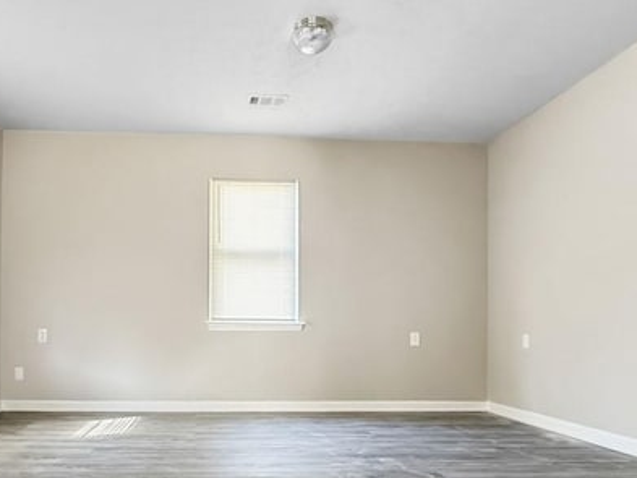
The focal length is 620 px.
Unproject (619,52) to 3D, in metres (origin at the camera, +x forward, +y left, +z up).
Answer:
(3.85, -1.77, 1.08)

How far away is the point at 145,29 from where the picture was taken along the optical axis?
3.44 metres

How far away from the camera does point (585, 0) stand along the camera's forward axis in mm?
3239

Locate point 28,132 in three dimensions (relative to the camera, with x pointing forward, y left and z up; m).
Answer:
(5.15, 2.43, 0.89)

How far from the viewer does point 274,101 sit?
454 cm

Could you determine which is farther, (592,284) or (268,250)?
(268,250)

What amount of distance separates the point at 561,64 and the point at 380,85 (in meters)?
1.12

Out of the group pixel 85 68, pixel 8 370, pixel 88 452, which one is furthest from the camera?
pixel 8 370

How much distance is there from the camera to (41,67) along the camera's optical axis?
12.8 feet

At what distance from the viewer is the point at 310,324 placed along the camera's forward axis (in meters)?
5.29

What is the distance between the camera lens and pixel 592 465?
10.3ft

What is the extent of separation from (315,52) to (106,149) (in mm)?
2423

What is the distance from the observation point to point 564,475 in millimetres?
2921

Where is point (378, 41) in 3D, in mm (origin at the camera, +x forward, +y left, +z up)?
(3621, -331, 1102)

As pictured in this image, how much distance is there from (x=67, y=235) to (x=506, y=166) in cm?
372

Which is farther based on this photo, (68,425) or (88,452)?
(68,425)

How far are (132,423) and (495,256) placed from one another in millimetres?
3294

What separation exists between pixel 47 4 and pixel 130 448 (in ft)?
7.93

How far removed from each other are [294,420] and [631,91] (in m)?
3.08

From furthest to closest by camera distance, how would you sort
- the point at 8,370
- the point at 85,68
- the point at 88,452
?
the point at 8,370 → the point at 85,68 → the point at 88,452

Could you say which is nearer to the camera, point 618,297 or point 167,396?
point 618,297

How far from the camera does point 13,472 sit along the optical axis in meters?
2.80

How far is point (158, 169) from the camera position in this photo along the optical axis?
17.3 feet
